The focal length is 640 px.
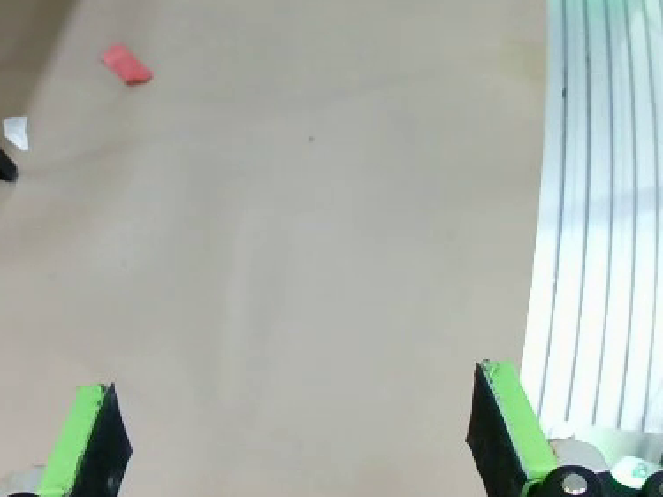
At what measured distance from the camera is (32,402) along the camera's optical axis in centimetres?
40.0

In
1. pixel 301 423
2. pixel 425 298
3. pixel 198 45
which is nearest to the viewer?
pixel 301 423

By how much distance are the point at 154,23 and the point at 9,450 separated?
35.2cm

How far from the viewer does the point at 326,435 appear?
418 mm

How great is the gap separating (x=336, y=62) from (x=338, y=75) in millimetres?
12

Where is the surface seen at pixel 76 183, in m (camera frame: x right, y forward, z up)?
(-0.188, 0.447, 0.047)

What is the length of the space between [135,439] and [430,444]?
7.81 inches

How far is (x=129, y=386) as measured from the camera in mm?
412

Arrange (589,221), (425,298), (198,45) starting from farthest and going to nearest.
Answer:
1. (589,221)
2. (198,45)
3. (425,298)

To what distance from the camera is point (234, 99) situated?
48.0 cm

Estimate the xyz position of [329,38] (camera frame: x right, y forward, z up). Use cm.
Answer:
(0.1, 50.5, 17.1)

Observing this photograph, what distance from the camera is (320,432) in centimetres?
41.8

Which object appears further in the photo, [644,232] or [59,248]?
[644,232]

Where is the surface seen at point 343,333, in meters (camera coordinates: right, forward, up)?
(0.009, 0.439, -0.058)

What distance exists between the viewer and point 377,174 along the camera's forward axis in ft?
1.557

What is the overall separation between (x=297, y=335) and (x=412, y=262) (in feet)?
0.318

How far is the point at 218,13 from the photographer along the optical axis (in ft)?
1.647

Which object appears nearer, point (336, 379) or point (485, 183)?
point (336, 379)

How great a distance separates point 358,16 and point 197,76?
0.145 metres

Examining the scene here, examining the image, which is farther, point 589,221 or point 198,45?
point 589,221

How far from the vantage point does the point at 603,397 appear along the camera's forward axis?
0.585 m

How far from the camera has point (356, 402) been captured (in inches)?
16.80

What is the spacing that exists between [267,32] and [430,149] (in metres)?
0.162
